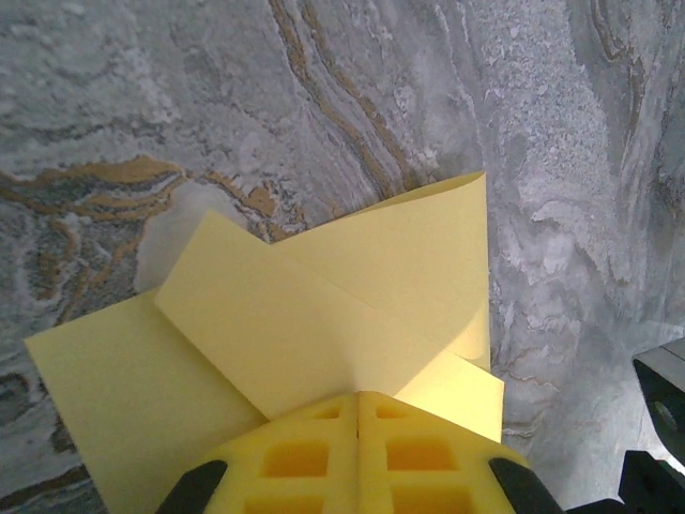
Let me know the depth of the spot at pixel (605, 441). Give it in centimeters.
23.3
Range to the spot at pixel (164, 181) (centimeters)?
6.2
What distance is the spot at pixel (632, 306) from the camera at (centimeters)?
22.6
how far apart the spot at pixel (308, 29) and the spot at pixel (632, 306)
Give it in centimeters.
23.2
